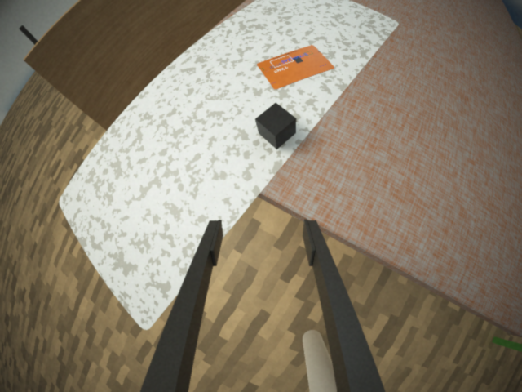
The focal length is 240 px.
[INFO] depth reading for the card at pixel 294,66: 266 millimetres
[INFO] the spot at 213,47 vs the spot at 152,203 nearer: the spot at 152,203
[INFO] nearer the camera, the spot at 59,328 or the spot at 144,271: the spot at 144,271
